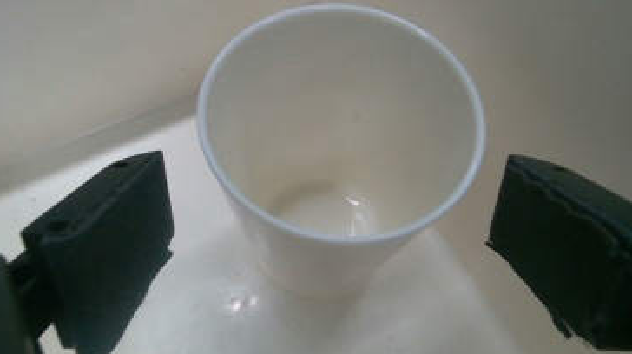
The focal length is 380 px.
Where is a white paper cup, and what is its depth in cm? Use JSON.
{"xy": [341, 113], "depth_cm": 14.7}
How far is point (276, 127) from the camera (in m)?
0.147
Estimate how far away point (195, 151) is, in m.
0.203
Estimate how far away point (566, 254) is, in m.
0.073
